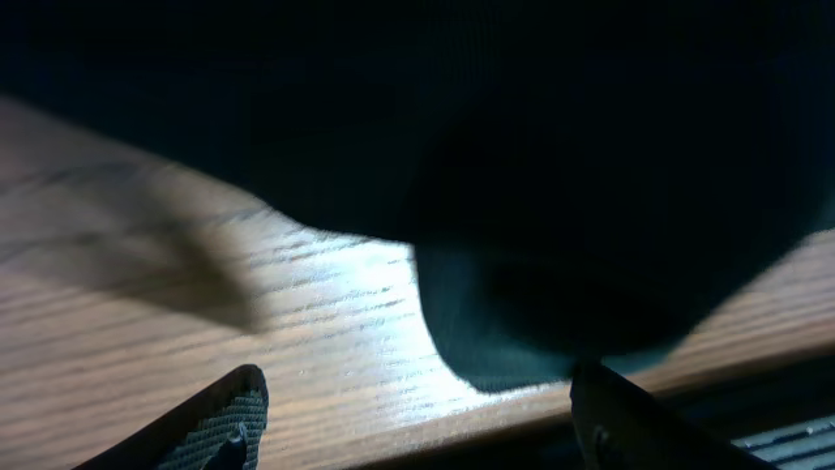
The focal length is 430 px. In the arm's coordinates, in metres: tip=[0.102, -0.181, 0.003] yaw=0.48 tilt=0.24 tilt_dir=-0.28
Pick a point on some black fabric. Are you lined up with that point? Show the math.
Black fabric: pixel (581, 142)
Going straight down, the gripper lands at: (405, 327)
Error right in the image ≈ 0.035 m
Error up in the image ≈ 0.050 m
Image right, in the arm's axes = (cos(yaw), sin(yaw)) = (cos(0.48), sin(0.48)) = (0.887, 0.462)
Image up, in the arm's axes = (-sin(yaw), cos(yaw)) = (-0.462, 0.887)
Move = error right · image right + error up · image up = 0.035 · (0.887, 0.462) + 0.050 · (-0.462, 0.887) = (0.008, 0.061) m
Goal = tip + move = (0.102, -0.181) + (0.008, 0.061) = (0.110, -0.120) m
Length of the move = √(0.008² + 0.061²) = 0.062 m
Lined up (within 0.02 m)? 0.062 ≥ 0.02, so no
